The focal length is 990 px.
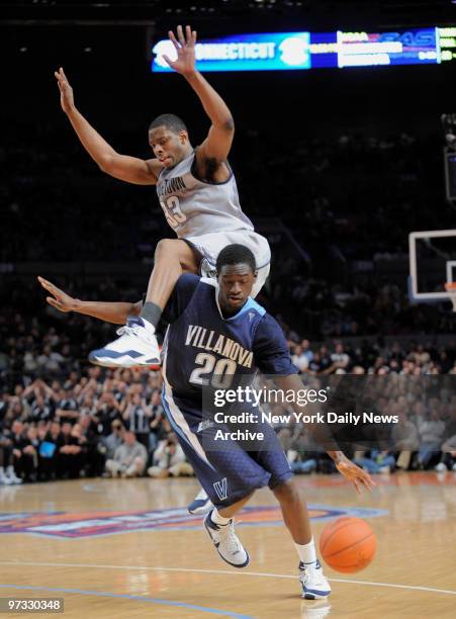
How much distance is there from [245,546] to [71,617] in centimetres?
353

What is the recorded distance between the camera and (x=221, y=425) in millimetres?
6688

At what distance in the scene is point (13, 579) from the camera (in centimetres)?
777

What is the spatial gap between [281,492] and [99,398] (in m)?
13.2

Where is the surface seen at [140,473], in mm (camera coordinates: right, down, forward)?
(-1679, 3136, 18844)

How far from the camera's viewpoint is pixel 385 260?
88.8 ft

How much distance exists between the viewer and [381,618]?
593 cm

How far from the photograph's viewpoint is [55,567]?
8.36 meters

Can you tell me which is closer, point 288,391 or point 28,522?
point 288,391

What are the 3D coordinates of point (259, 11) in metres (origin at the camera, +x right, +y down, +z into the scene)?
(0.62, -5.91, 19.61)

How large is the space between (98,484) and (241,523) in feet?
21.5

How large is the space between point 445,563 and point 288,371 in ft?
8.74

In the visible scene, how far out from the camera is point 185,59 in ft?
20.3

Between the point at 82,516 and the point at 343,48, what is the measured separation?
36.1ft

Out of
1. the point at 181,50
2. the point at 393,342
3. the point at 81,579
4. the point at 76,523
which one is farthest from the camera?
the point at 393,342

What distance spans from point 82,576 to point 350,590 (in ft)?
7.31

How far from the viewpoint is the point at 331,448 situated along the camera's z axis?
655 centimetres

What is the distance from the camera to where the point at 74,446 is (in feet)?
61.3

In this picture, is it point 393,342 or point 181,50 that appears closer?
point 181,50

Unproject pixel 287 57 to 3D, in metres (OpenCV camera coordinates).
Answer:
(1.19, -5.05, 19.77)

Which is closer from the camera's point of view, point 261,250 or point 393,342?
point 261,250

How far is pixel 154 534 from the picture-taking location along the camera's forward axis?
34.9 feet

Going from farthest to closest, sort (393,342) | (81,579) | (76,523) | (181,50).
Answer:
(393,342), (76,523), (81,579), (181,50)
